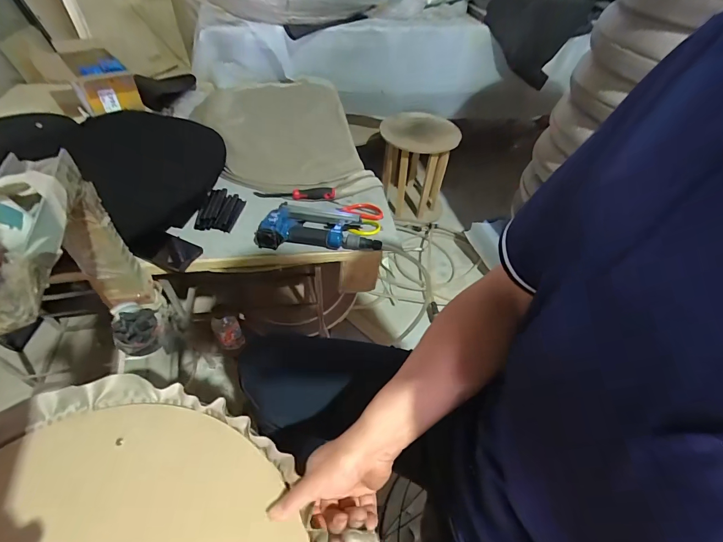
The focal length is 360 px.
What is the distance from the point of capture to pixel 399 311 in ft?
4.201

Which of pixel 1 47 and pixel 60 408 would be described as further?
pixel 1 47

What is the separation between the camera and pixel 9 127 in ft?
3.515

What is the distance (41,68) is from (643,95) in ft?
5.879

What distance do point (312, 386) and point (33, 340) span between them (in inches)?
44.67

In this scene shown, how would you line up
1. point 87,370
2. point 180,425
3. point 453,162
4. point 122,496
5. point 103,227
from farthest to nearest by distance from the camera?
1. point 453,162
2. point 87,370
3. point 103,227
4. point 180,425
5. point 122,496

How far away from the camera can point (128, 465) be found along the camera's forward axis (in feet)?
1.452

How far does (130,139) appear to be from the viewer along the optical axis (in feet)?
3.710

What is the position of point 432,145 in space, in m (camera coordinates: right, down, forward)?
(0.255, -0.454, 1.302)

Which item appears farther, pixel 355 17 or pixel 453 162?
pixel 453 162

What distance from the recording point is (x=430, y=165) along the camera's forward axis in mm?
1372

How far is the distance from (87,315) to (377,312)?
38.24 inches

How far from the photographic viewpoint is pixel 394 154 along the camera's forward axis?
1.464 meters

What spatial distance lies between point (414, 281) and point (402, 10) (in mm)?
928

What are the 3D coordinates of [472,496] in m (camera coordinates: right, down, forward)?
(0.109, 0.223, 0.356)

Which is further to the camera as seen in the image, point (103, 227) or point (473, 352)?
point (103, 227)

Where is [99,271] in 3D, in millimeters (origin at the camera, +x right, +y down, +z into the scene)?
(-428, 0, 591)

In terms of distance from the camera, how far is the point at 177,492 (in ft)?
1.488

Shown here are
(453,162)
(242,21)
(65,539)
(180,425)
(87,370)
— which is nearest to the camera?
(65,539)

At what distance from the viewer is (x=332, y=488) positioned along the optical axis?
15.08 inches

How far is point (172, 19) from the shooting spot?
1.653 metres

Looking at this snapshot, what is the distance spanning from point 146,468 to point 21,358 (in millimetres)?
989

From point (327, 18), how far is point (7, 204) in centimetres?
116.0
